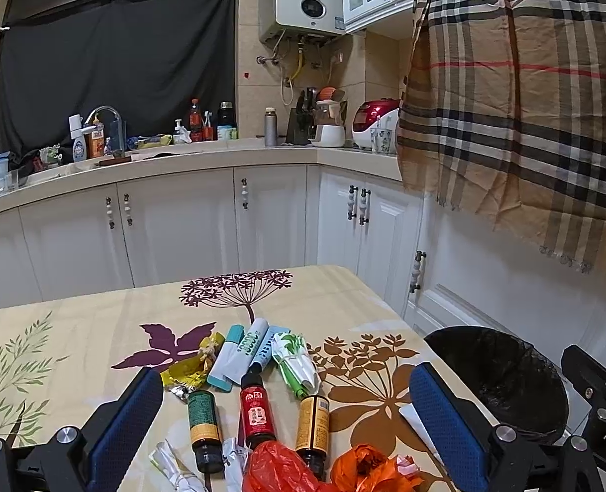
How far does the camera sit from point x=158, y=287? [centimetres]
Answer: Maybe 42.8 centimetres.
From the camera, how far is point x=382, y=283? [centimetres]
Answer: Estimated at 93.2 centimetres.
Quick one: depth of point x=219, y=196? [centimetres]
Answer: Depth: 110.3 centimetres.
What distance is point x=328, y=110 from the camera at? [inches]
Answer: Looks like 52.5 inches.
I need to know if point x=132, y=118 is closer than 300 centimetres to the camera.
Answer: Yes.
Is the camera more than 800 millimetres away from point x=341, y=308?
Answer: No.
